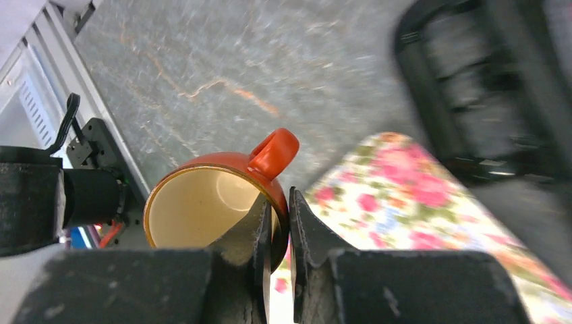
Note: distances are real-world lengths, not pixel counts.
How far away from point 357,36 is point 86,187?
29.7 cm

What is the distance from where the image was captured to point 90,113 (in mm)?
375

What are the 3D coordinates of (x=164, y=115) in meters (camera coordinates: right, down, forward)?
(-0.135, -0.054, 0.328)

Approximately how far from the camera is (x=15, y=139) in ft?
1.427

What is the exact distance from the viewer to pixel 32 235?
0.232 meters

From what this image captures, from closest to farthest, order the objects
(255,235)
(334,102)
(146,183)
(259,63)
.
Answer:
1. (255,235)
2. (334,102)
3. (259,63)
4. (146,183)

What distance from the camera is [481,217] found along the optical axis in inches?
8.02

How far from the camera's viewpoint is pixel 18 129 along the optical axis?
43.2cm

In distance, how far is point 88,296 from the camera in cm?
3.2

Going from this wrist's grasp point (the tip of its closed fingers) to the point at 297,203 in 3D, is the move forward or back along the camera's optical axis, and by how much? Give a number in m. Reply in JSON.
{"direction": "back", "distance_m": 0.031}

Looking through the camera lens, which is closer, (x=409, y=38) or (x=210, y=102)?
(x=409, y=38)

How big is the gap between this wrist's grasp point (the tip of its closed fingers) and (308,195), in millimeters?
104

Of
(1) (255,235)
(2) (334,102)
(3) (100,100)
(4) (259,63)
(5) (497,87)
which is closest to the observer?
(1) (255,235)

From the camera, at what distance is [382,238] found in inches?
9.09

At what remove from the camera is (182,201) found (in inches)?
5.51

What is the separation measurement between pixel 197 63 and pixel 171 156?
104mm

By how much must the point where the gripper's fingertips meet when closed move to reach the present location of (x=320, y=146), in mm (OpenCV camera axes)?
(33, -32, 109)

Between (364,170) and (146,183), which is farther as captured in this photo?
(146,183)

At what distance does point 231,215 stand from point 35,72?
1.507 ft

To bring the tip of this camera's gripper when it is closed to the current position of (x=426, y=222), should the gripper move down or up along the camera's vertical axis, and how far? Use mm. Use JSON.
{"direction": "down", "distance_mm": 28}

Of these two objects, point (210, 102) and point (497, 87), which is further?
point (210, 102)

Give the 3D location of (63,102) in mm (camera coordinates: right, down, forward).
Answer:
(-304, -84, 398)

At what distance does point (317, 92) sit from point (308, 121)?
28 mm

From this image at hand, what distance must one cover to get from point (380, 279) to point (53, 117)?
503 mm

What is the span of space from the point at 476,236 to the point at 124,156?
0.363 meters

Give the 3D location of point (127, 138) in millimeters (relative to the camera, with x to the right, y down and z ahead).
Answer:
(-188, -30, 349)

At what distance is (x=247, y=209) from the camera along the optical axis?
156 mm
